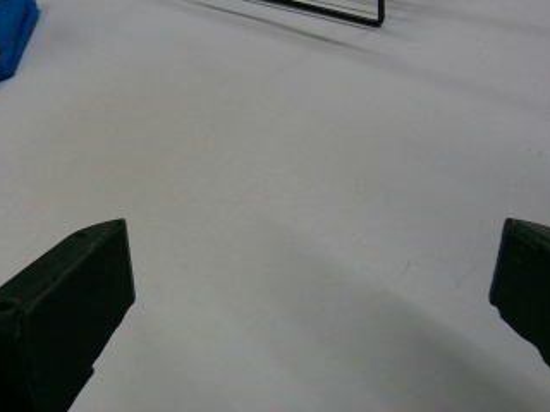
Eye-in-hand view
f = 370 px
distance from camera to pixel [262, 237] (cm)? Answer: ~16.9 cm
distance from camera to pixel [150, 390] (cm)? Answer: ~13.9 cm
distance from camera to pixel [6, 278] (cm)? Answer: ~18.9 cm
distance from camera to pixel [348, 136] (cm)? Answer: ~19.5 cm
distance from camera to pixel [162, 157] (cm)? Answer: ~21.9 cm
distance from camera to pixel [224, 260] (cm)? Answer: ~16.6 cm
